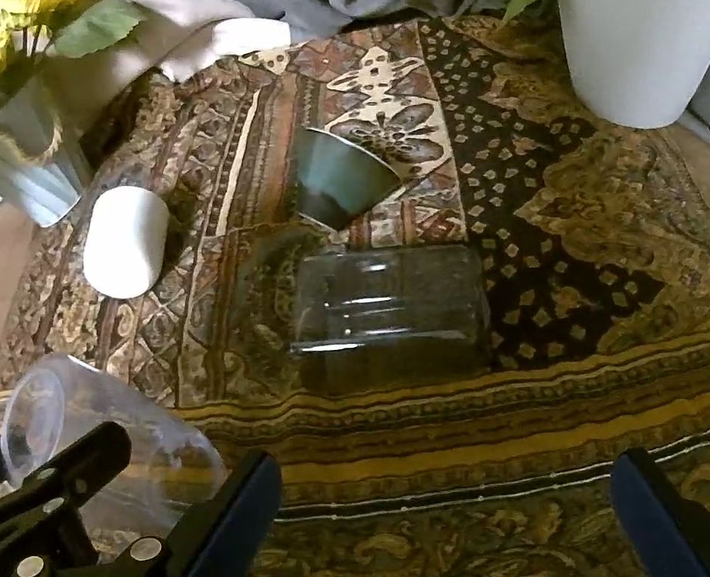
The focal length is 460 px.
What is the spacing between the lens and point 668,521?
0.215 feet

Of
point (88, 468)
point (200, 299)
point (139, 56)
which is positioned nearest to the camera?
point (88, 468)

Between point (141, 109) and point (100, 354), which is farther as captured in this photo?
point (141, 109)

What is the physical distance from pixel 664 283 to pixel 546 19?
306 millimetres

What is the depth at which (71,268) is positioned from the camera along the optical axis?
1.317 feet

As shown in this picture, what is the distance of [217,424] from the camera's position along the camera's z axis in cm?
26.5

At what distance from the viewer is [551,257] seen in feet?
0.87

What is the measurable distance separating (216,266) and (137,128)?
0.32 meters

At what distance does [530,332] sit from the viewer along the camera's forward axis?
0.24 m

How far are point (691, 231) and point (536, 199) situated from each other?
112 mm

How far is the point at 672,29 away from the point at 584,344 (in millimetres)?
226

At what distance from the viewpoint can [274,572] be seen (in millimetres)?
208

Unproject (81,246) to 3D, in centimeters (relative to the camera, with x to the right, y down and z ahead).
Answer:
(-28.8, -4.9, 41.6)

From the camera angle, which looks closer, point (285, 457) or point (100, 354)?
point (285, 457)

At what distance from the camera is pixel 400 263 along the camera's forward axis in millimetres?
227

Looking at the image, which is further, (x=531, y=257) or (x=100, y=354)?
(x=100, y=354)

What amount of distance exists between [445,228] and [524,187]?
66mm

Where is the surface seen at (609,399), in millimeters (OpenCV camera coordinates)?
(132, 58, 209)

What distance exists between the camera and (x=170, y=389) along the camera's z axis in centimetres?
28.8

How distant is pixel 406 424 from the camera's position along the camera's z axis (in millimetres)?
234

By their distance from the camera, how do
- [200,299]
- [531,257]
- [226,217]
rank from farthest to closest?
[226,217] > [200,299] > [531,257]

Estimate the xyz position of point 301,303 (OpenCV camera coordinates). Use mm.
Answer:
(-27, 7, 228)

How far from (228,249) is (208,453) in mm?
156
